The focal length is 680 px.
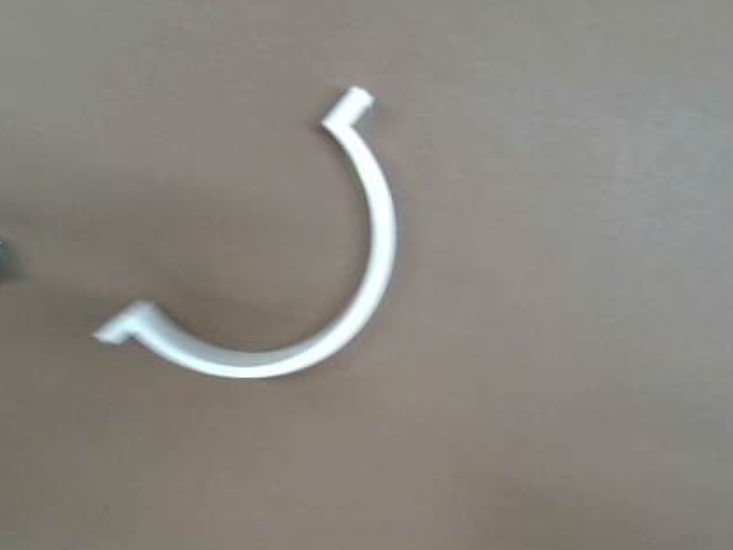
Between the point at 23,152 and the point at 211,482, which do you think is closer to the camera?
the point at 23,152

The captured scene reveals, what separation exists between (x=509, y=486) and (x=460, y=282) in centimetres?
13.1

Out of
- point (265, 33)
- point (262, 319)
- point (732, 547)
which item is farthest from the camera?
point (732, 547)

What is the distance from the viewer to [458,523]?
41.2 centimetres

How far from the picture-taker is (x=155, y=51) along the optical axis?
0.362 m

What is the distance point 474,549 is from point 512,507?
3.7 centimetres

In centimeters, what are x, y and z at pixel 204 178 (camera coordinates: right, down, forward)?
(-9.0, -5.3, 37.4)

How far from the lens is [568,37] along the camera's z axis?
36.5 centimetres

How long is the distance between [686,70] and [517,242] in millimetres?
124

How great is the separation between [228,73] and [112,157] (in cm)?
7.9

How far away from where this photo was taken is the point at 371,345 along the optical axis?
39.1 cm

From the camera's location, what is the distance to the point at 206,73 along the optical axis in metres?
0.364

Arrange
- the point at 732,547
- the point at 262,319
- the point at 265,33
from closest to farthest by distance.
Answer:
the point at 265,33
the point at 262,319
the point at 732,547

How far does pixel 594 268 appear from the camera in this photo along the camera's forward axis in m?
0.386

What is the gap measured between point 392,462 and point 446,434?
0.037 metres

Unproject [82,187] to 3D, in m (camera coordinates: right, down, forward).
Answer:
(-0.158, -0.049, 0.373)

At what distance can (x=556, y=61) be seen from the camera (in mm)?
367

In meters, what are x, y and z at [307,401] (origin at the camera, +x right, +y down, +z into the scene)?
(-0.035, 0.075, 0.397)

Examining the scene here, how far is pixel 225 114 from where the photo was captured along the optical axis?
0.368 meters

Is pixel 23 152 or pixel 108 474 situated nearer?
pixel 23 152

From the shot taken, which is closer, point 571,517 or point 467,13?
point 467,13

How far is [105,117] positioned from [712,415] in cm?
38.8

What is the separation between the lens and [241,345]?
1.280 ft
